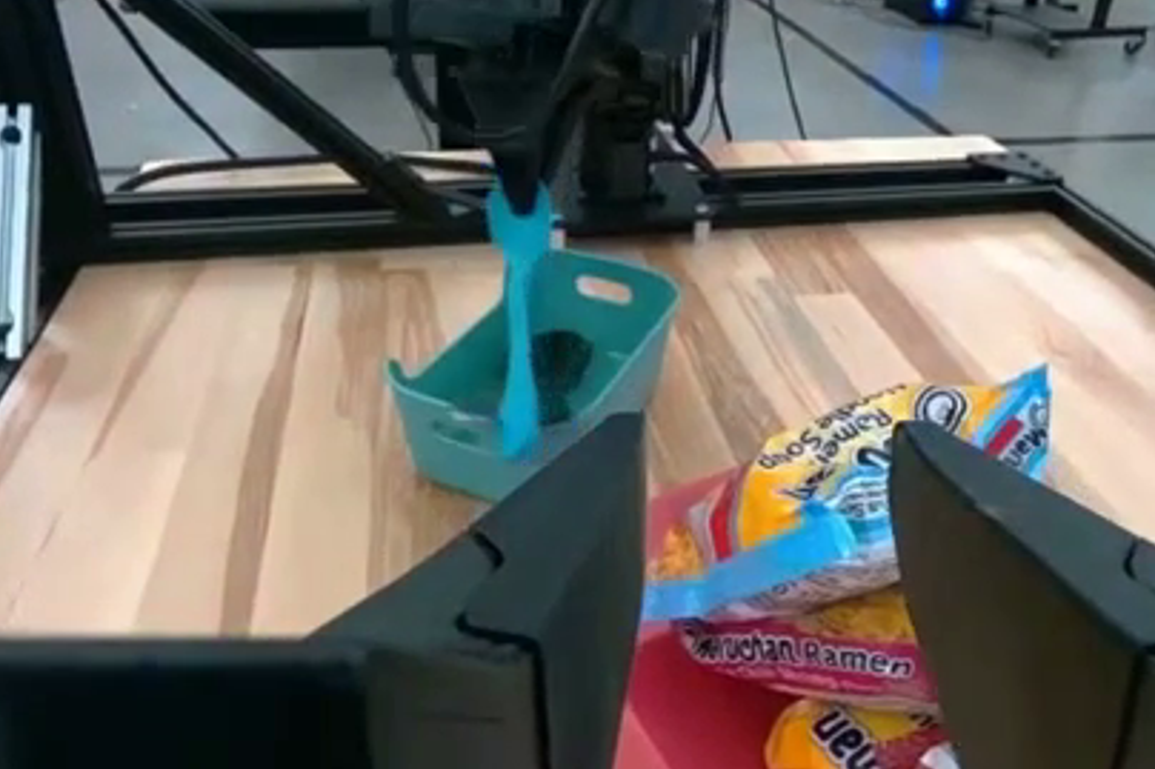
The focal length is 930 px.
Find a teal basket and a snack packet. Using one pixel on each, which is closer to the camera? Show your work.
Teal basket: pixel (607, 298), depth ≈ 52.8 cm
Snack packet: pixel (779, 547), depth ≈ 27.4 cm
Comparison: 27.4 < 52.8
Answer: snack packet
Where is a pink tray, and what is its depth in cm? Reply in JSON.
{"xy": [701, 713], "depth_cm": 34.1}
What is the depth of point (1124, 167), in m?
3.279
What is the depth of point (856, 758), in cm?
28.2
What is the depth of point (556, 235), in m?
0.661
